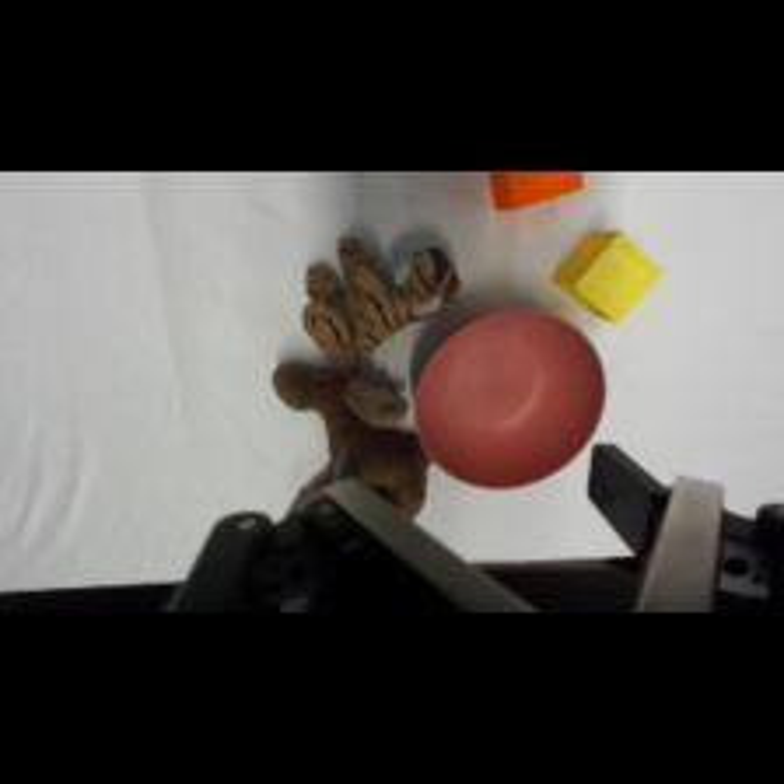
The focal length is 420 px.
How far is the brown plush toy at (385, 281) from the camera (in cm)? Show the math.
Actual span ≈ 12.4 cm
Edges: (308, 331), (434, 250)
Span in pixels = √((434 − 308)² + (331 − 250)²) = 150 px
Depth = focal length × actual span / span in pixels = 420 × 12.4 / 150 = 34.7 cm
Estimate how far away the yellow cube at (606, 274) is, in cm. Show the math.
Actual span ≈ 6.7 cm
Edges: (579, 251), (638, 301)
Span in pixels = √((638 − 579)² + (301 − 251)²) = 77 px
Depth = focal length × actual span / span in pixels = 420 × 6.7 / 77 = 36.5 cm
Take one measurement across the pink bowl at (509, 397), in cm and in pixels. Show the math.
Actual span ≈ 17.3 cm
Edges: (418, 400), (603, 400)
Span in pixels = 603 − 418 = 185 px
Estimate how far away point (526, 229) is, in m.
0.390
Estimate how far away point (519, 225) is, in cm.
38.8
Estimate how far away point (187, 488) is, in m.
0.469
